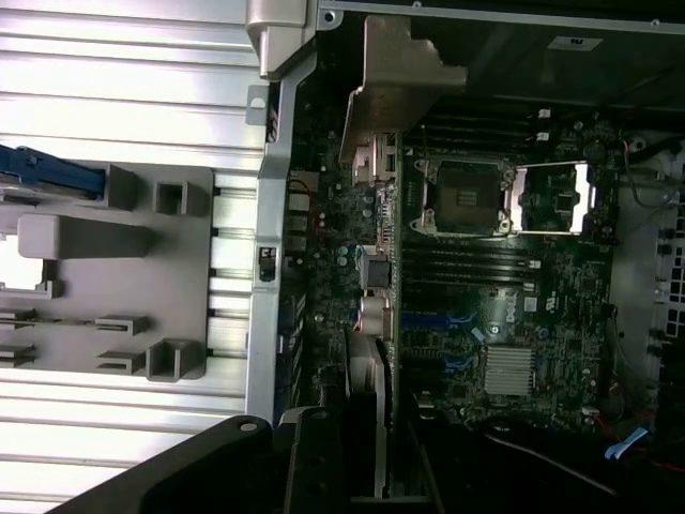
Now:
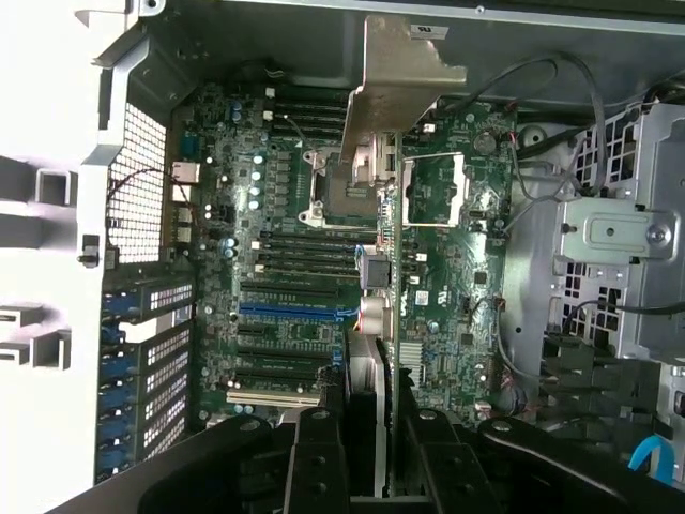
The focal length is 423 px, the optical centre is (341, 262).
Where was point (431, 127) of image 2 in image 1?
[546, 136]
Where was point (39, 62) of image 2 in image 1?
[143, 72]
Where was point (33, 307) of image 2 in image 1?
[138, 317]
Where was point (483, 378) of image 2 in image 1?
[593, 383]
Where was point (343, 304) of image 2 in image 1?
[453, 311]
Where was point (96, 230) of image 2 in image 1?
[273, 243]
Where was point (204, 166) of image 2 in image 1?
[319, 174]
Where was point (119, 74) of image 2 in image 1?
[287, 87]
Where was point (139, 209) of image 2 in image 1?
hidden
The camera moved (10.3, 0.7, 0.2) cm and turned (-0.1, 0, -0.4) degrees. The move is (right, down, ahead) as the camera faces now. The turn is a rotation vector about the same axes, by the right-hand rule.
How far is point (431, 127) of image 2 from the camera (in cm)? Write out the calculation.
Same point in image 1: (546, 136)
Lens distortion: small
With the camera's turn undone = (546, 136) rotated by (0.1, 0, 0.4) degrees = (547, 137)
Parallax in x = 547 − 431 = 116 px
Pixels from centre = 547 − 341 = 206 px
Depth = (focal length × move right − pixels from centre × move ahead) / parallax = (423 × 10.3 − 206 × 0.2) / 116 = (4356.9 − 41.2) / 116 = 4315.7 / 116 = 37.2 cm
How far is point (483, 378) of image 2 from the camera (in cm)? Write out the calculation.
Same point in image 1: (593, 383)
Lens distortion: small
With the camera's turn undone = (593, 383) rotated by (0.1, 0, 0.4) degrees = (592, 384)
Parallax in x = 592 − 483 = 109 px
Pixels from centre = 592 − 341 = 251 px
Depth = (focal length × move right − pixels from centre × move ahead) / parallax = (423 × 10.3 − 251 × 0.2) / 109 = (4356.9 − 50.2) / 109 = 4306.7 / 109 = 39.5 cm
